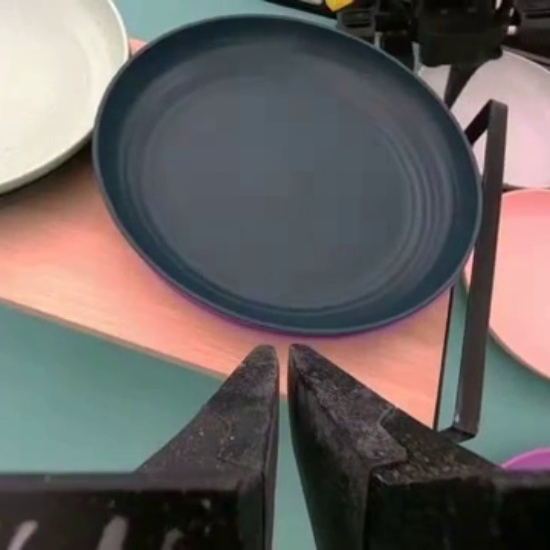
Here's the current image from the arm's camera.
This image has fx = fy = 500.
the dark plate at pixel (286,167) how wide
Measure in mm. Just the number. 198
